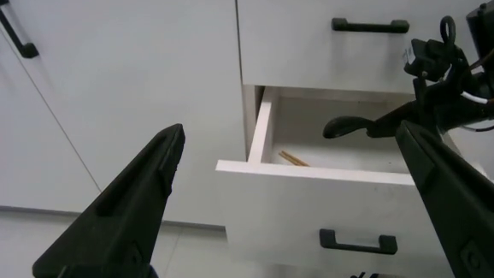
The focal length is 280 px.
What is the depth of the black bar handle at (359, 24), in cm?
36.4
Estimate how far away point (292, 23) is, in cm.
39.2
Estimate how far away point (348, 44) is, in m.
0.407
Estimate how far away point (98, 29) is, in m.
0.415
